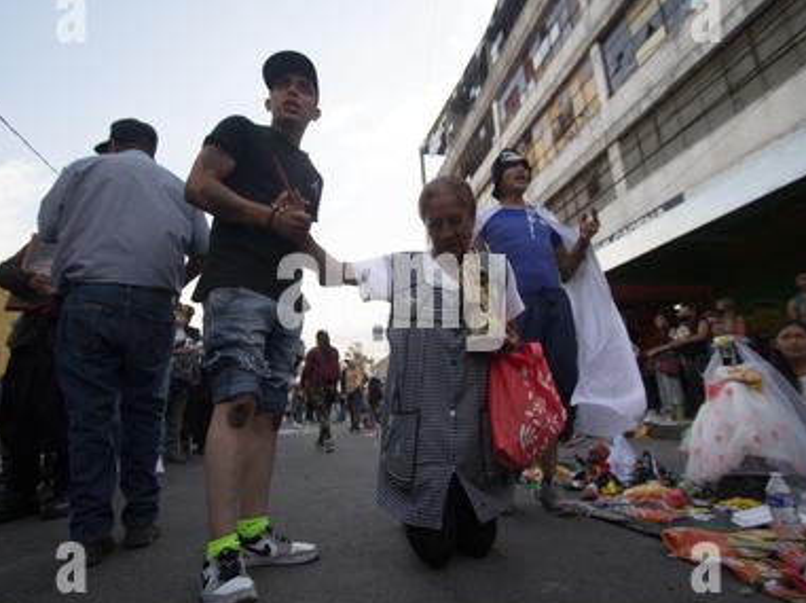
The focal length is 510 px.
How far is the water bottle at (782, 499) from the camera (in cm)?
231.2
